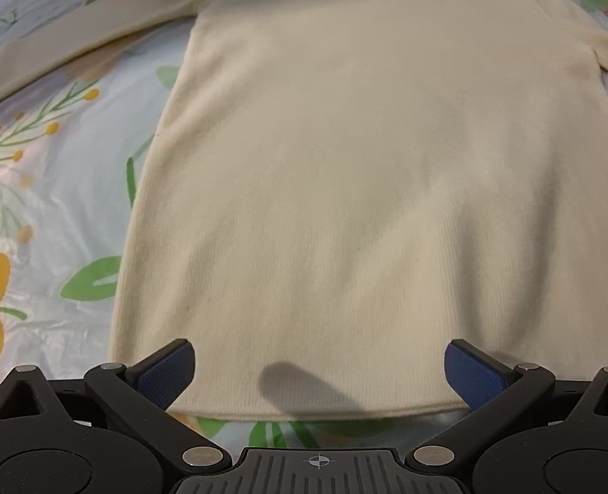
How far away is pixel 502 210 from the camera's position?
0.206 m

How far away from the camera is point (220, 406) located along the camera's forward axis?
0.173 meters

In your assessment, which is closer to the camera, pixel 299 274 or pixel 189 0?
pixel 299 274

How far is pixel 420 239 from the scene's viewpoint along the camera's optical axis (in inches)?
7.86

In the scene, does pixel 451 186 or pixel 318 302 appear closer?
pixel 318 302

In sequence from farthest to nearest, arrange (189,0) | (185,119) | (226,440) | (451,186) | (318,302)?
(189,0) → (185,119) → (451,186) → (318,302) → (226,440)

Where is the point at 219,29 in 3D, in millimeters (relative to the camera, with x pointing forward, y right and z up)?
(282, -71, 178)

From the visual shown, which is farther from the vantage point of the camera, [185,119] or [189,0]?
[189,0]

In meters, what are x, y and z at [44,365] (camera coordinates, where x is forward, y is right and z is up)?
(0.182, -0.149, -0.068)

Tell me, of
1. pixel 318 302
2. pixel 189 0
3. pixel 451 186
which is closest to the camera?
pixel 318 302

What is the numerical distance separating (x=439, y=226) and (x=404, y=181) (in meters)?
0.038

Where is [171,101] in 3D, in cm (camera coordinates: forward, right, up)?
(25.0, -9.3, 10.1)

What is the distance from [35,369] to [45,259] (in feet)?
0.522

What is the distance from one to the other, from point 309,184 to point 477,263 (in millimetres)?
103

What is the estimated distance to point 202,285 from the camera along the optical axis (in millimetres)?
199

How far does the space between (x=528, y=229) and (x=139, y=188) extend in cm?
23.1

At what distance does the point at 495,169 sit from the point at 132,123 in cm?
24.8

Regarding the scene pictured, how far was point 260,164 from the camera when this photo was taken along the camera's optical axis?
230 millimetres

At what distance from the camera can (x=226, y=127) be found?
0.242 meters

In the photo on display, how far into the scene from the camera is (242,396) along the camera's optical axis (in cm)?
17.5

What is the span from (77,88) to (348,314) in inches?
11.12

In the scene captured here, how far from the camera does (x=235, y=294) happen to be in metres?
0.198

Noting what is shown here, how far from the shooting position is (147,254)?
20.5 centimetres
